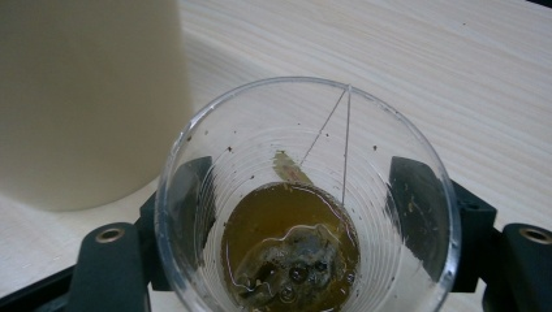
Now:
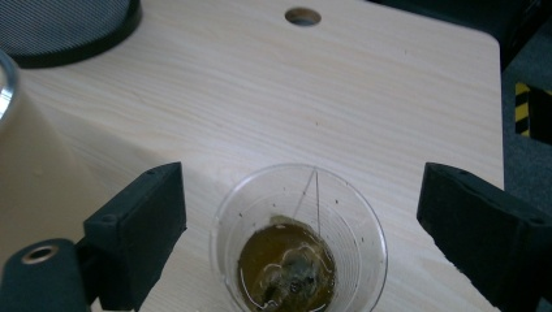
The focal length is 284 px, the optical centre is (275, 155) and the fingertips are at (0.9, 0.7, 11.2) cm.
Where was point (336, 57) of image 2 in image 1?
[380, 21]
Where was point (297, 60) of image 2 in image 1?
[335, 19]
